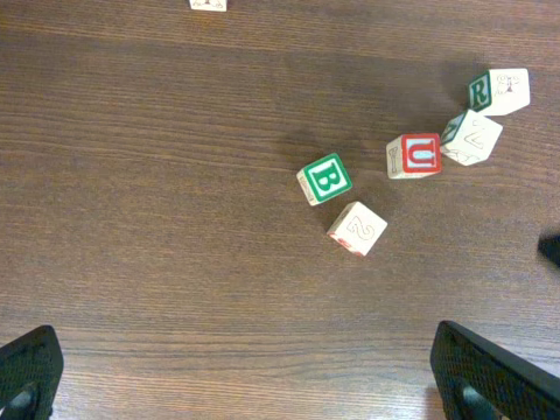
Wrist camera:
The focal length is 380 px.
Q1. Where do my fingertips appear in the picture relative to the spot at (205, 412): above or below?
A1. above

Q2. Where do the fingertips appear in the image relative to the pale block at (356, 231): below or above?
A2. below

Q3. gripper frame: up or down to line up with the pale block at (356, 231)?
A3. down

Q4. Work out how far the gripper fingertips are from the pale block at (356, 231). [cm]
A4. 21.0

